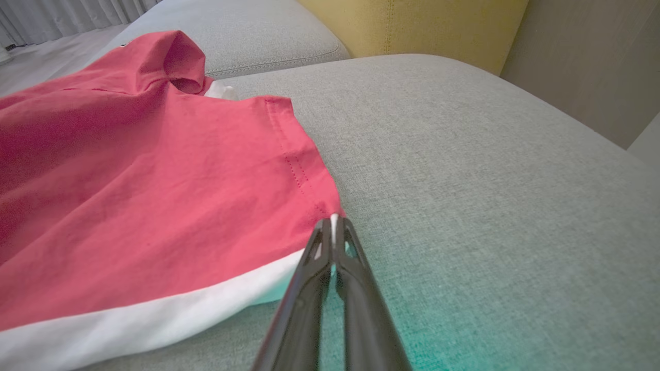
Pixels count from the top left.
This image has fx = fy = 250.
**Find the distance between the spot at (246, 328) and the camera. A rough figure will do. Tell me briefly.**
Relative to the camera, the spot at (246, 328) sits at a depth of 10 cm.

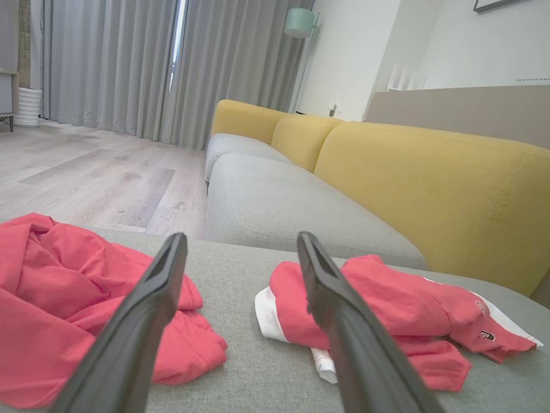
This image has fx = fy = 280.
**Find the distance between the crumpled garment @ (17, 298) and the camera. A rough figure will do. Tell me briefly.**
Relative to the camera, the crumpled garment @ (17, 298) sits at a depth of 16 cm.

